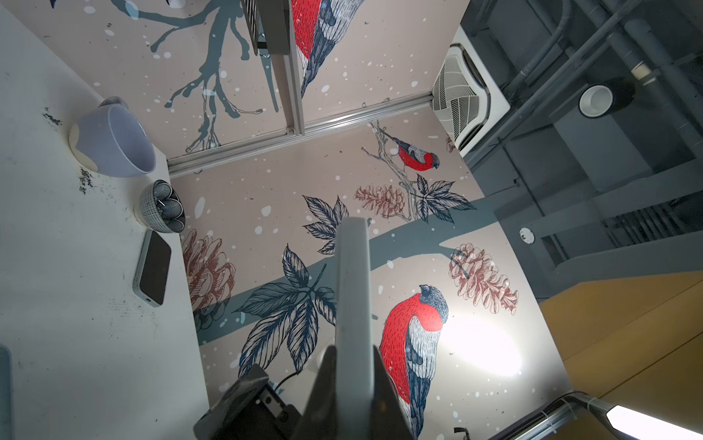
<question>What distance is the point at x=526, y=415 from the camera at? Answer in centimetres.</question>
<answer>around 69.5 centimetres</answer>
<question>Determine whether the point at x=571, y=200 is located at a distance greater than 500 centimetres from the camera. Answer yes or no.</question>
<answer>no</answer>
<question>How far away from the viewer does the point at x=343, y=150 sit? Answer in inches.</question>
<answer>around 34.3 inches</answer>
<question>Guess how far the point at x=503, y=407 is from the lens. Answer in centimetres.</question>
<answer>around 69.2 centimetres</answer>
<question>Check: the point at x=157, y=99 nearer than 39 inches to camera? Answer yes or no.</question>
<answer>yes</answer>
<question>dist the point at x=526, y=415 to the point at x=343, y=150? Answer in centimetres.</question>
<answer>around 91.9 centimetres</answer>
